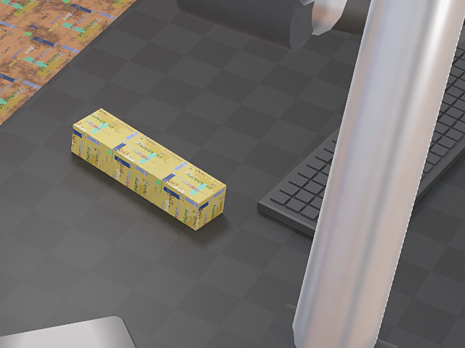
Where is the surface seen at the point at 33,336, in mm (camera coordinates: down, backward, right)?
(156, -1643, -191)

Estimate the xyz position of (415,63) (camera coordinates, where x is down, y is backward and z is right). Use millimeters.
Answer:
(-83, -1279, 136)

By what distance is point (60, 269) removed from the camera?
5.686 feet

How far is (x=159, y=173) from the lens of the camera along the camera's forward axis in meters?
1.81

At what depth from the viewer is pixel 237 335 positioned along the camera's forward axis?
1687 mm

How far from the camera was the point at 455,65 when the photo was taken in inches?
81.41

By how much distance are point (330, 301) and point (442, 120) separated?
0.63 meters

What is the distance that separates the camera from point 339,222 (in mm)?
1356

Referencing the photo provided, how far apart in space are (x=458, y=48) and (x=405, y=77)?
82.9 cm

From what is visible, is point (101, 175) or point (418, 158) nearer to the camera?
point (418, 158)

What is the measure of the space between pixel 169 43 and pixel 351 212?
76.3cm

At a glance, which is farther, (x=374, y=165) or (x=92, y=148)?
(x=92, y=148)

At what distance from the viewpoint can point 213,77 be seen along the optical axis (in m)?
2.02

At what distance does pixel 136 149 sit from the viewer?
6.026 feet

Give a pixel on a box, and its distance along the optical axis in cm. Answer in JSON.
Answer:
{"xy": [148, 169], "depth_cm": 181.3}

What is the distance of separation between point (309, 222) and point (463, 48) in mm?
405

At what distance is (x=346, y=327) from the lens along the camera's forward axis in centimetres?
139.5
